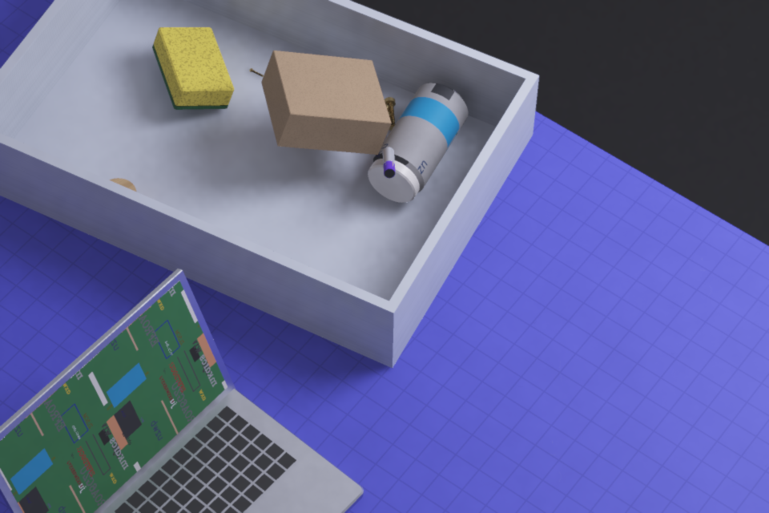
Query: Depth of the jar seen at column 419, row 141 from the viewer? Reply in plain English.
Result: In this image, the depth of the jar seen at column 419, row 141 is roughly 2.79 m.
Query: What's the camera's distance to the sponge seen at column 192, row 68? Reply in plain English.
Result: Along the camera's viewing axis, the sponge seen at column 192, row 68 is 2.87 m out.
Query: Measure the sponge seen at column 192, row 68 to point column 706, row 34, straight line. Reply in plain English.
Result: The distance from the sponge seen at column 192, row 68 to point column 706, row 34 is 1.42 m.
